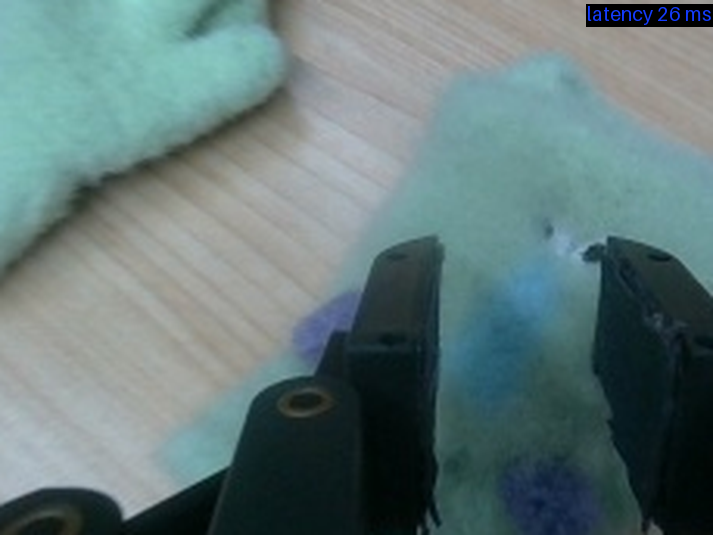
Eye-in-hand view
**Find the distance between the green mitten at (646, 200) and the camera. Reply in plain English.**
0.099 m or so.

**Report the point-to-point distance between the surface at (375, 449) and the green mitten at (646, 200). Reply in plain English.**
Somewhere around 0.057 m.

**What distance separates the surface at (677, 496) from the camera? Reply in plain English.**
The surface at (677, 496) sits about 0.073 m away.

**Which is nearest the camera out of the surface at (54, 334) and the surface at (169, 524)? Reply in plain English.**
The nearer one is the surface at (169, 524).

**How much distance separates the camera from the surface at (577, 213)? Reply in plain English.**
Roughly 0.110 m.

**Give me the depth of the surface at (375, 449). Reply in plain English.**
Maybe 0.076 m.

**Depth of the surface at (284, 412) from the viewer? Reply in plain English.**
0.071 m from the camera.

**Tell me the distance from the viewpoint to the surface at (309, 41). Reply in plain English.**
About 0.173 m.

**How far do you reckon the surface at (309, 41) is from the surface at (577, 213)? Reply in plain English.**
About 0.092 m, straight-line.

